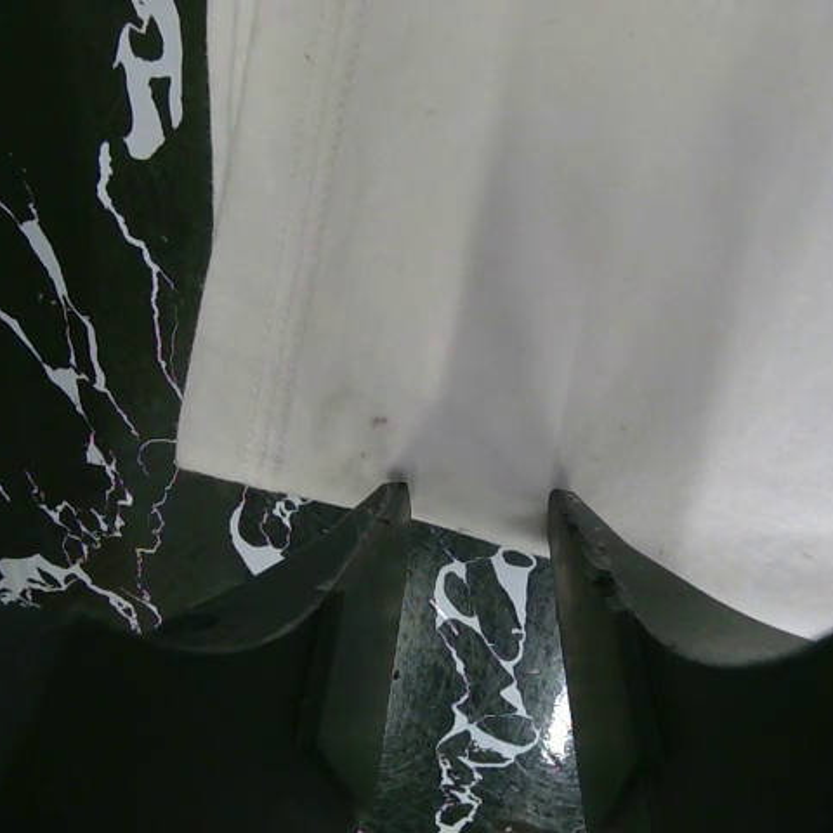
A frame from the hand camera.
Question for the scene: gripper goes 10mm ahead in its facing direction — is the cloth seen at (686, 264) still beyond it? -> yes
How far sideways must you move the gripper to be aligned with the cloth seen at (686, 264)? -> right: 38mm
